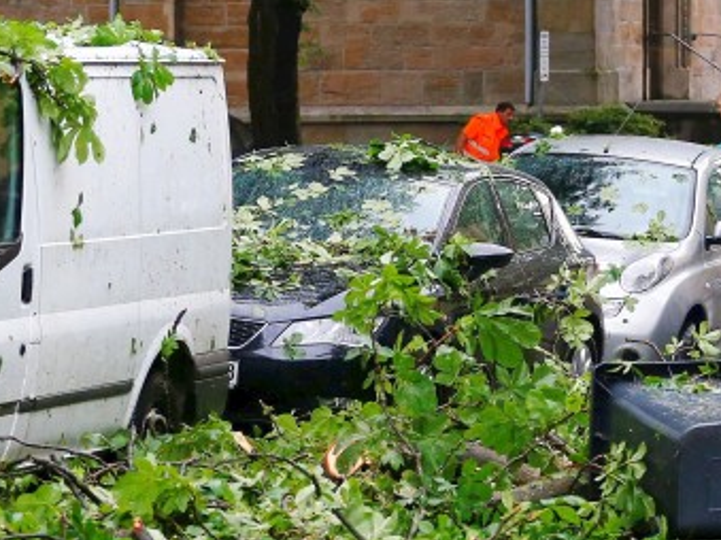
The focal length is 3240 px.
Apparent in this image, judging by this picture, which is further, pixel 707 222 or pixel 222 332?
pixel 707 222

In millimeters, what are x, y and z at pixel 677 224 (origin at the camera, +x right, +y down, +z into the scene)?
(1982, -286, 20280)

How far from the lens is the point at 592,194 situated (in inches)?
812

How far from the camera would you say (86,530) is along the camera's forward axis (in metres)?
10.8

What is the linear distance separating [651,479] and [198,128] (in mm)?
4027

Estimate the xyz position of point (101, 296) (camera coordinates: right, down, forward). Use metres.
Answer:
(-1.13, 0.12, 14.06)

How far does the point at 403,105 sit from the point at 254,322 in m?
21.8

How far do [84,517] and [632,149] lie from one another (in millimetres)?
10555

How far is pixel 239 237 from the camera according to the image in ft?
56.4

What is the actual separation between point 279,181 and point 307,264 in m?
1.20

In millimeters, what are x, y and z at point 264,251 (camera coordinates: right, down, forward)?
(-502, -95, 17010)

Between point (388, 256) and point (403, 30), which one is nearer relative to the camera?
point (388, 256)

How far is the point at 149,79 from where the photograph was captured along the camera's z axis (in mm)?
14508

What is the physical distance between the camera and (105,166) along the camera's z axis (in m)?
14.1

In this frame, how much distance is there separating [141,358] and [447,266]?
1758 millimetres

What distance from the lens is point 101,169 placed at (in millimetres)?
14027

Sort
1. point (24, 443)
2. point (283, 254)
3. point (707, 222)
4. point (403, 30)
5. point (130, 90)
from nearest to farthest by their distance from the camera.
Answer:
point (24, 443) < point (130, 90) < point (283, 254) < point (707, 222) < point (403, 30)

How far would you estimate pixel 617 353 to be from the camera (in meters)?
18.7

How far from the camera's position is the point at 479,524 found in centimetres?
1221

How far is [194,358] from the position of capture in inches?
590

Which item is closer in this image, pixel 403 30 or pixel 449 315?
pixel 449 315

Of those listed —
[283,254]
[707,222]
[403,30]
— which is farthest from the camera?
[403,30]

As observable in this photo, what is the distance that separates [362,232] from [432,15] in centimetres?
2099
